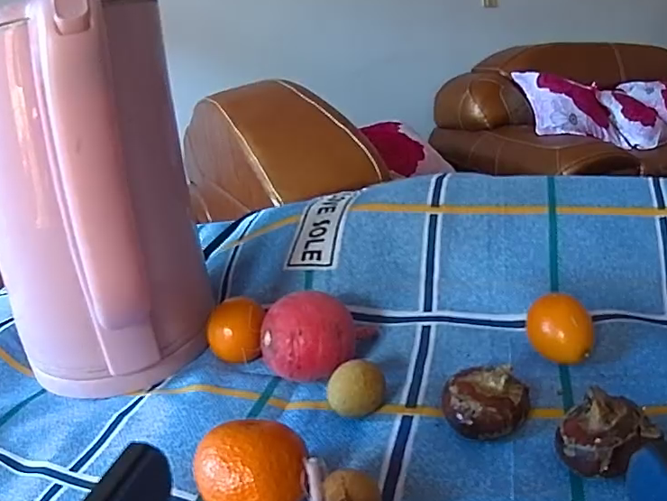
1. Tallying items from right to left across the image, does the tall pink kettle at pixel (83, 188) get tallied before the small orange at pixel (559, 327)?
No.
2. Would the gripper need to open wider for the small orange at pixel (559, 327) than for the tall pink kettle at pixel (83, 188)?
No.
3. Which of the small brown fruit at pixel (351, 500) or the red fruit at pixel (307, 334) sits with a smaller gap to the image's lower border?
The small brown fruit.
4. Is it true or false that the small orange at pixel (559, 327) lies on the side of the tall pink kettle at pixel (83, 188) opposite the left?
True.
